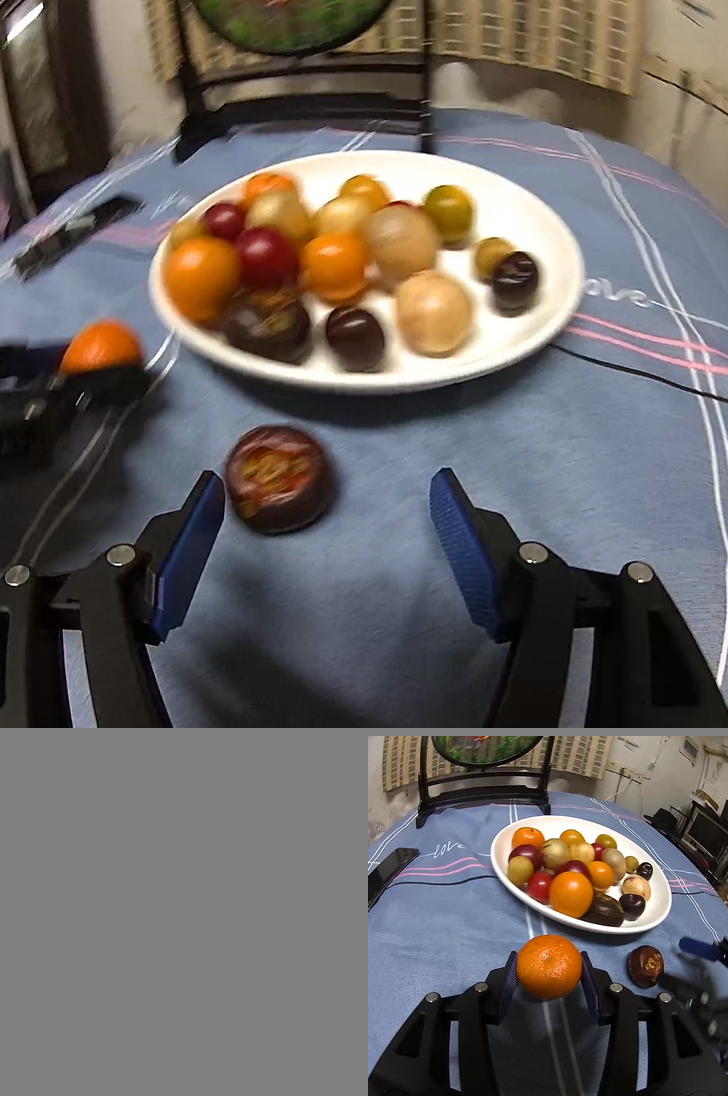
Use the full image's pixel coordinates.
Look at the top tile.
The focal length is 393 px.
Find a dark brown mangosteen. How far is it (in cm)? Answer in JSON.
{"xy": [279, 485], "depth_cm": 12.9}
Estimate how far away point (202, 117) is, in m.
0.477
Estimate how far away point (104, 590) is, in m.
0.060
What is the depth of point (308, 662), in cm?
10.2
